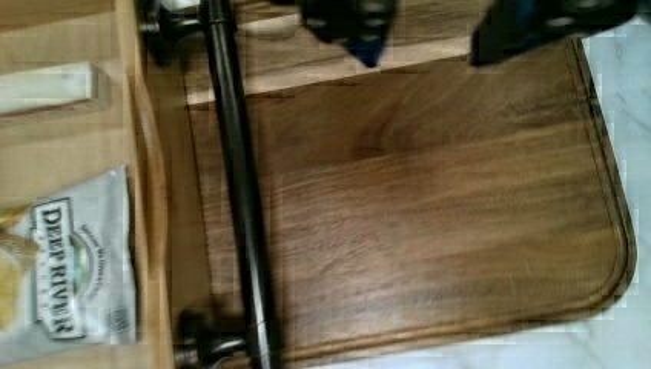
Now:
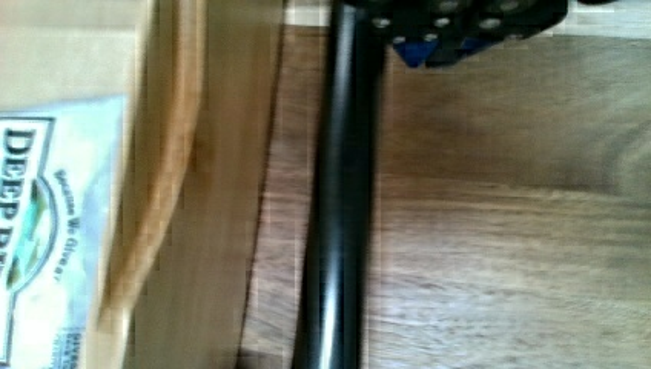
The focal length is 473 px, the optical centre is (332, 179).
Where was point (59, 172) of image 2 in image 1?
[82, 226]
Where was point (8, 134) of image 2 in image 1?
[45, 213]
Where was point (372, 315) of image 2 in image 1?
[280, 253]
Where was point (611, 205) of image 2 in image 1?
[383, 161]
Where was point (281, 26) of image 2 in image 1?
[187, 106]
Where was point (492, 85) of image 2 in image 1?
[311, 114]
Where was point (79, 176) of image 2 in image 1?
[95, 225]
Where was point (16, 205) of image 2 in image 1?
[63, 251]
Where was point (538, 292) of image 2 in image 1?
[358, 215]
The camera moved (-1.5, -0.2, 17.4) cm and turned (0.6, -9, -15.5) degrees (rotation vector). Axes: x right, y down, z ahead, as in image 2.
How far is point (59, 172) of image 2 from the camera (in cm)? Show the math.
Match in image 1: (82, 226)
Lens distortion: small
Without the rotation = (82, 226) rotated by (-0.6, 9, 15.5) degrees = (166, 173)
Shift in x = 166 - 59 = 107 px
Pixels from centre = 166 - 332 = -166 px
Depth = (focal length × move right - pixels from centre × move ahead) / shift = (473 × (-1.5) - (-166) × 17.4) / 107 = (-709.5 - (-2888.4)) / 107 = 2178.9 / 107 = 20.4 cm
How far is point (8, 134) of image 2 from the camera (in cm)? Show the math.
Match in image 1: (45, 213)
Lens distortion: small
Without the rotation = (45, 213) rotated by (-0.6, 9, 15.5) degrees = (138, 153)
Shift in x = 138 - 8 = 130 px
Pixels from centre = 138 - 332 = -194 px
Depth = (focal length × move right - pixels from centre × move ahead) / shift = (473 × (-1.5) - (-194) × 17.4) / 130 = (-709.5 - (-3375.6)) / 130 = 2666.1 / 130 = 20.5 cm
